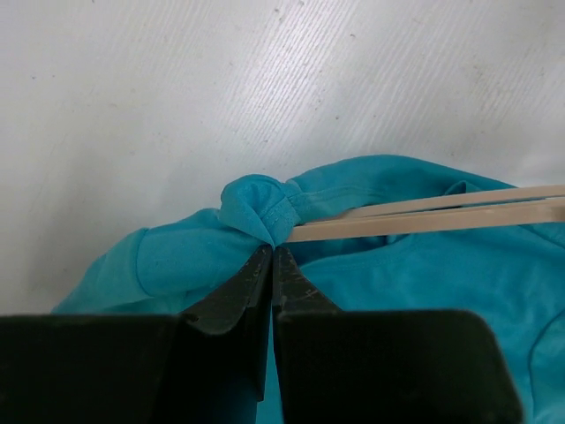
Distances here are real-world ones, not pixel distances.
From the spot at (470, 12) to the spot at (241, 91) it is 17cm.
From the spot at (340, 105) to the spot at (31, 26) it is 24cm.
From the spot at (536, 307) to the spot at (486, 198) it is 13cm.
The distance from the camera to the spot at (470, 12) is 24cm.
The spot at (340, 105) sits 26cm from the camera.
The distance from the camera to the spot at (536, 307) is 26cm.
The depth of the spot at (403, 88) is 25cm.
